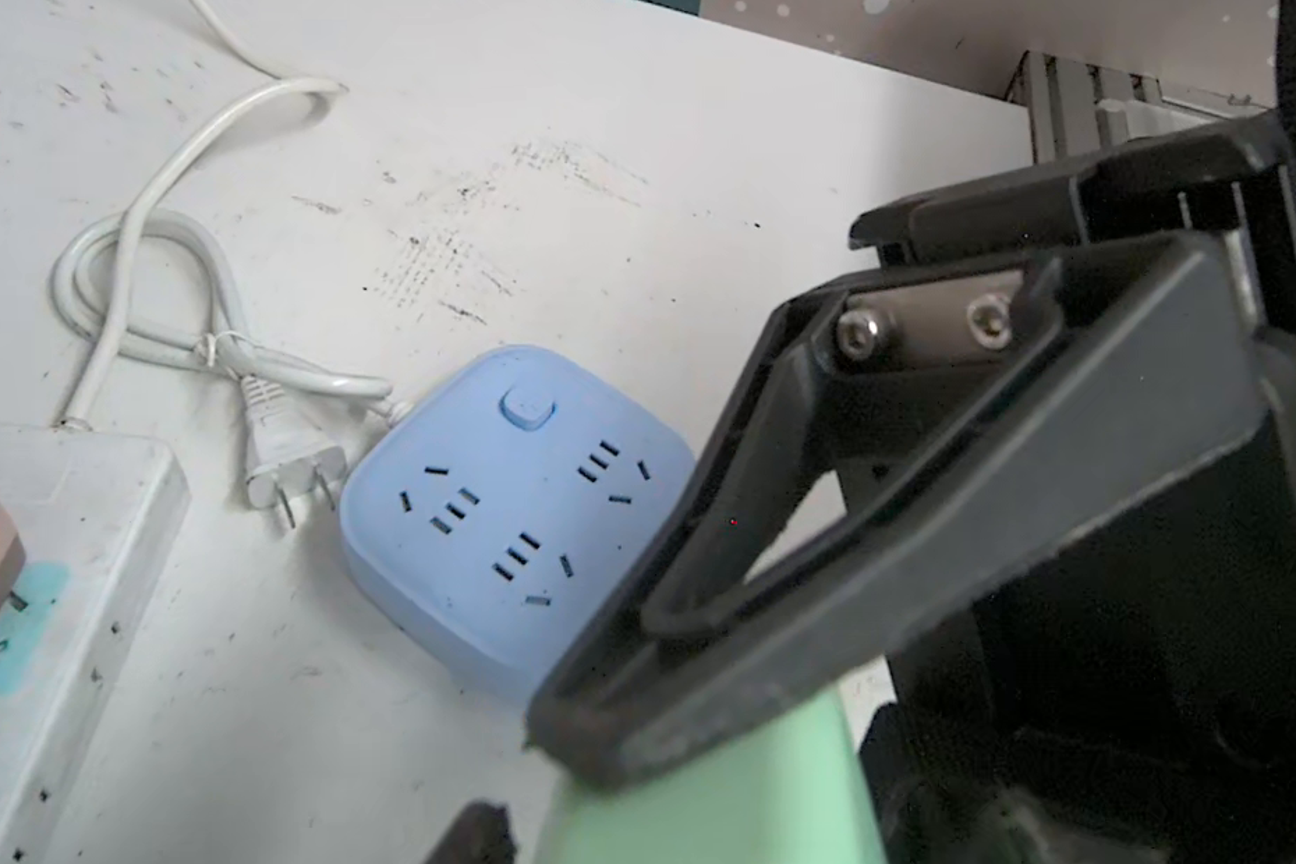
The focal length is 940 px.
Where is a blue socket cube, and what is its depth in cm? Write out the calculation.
Pixel: (513, 499)
Opposite edges: (404, 630), (600, 380)
Span in the image = sqrt((600 - 404)**2 + (630 - 380)**2) = 318 px
Real span ~ 10.0 cm
Depth = focal length * real span / span in the image = 940 * 10.0 / 318 = 29.6 cm
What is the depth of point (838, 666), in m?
0.080
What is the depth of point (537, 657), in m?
0.275
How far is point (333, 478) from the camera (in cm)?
32.7
